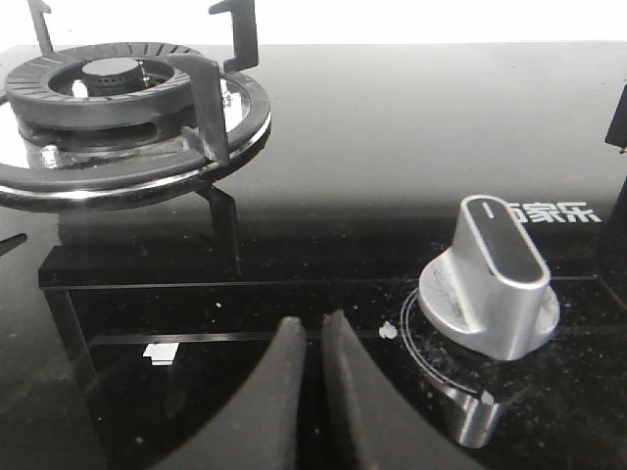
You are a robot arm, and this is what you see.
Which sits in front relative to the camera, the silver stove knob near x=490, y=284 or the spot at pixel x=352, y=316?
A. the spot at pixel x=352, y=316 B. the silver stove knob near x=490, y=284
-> B
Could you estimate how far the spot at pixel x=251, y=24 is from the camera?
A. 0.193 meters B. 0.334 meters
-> B
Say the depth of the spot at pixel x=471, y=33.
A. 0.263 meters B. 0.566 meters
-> B
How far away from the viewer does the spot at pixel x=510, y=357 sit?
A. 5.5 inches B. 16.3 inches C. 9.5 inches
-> A
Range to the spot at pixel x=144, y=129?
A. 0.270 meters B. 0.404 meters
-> A
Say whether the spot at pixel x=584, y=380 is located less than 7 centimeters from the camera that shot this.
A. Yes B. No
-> B
